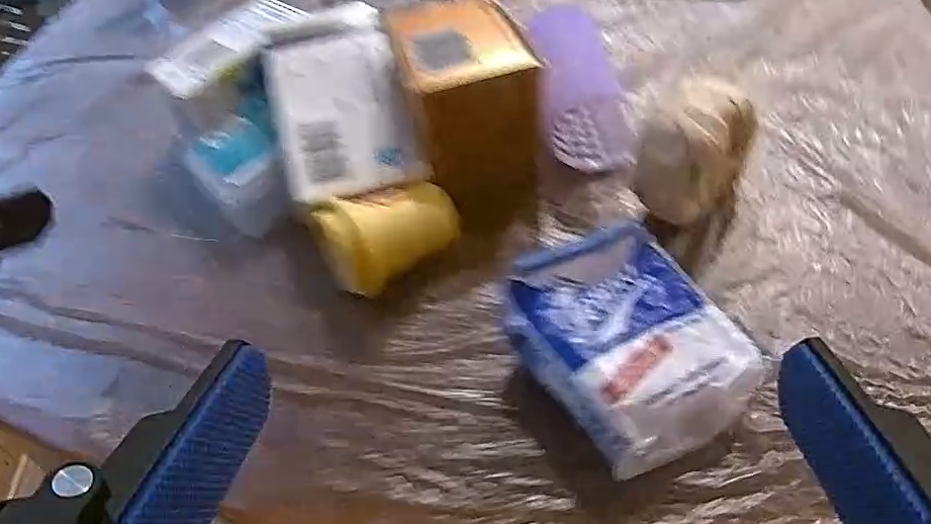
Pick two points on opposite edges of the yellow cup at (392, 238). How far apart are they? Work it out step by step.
True size ≈ 3.1 cm
Edges: (371, 194), (409, 272)
Size in the image = sqrt((409 - 371)^2 + (272 - 194)^2) = 87 px
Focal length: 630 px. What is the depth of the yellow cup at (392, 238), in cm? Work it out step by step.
Distance from the camera = focal length * true size / size in the image = 630 * 3.1 / 87 = 22.4 cm
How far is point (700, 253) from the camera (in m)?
0.228
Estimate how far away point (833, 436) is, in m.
0.085
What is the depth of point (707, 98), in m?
0.211
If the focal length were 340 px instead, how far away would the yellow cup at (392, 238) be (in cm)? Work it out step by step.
Distance from the camera = focal length * true size / size in the image = 340 * 3.1 / 87 = 12.1 cm
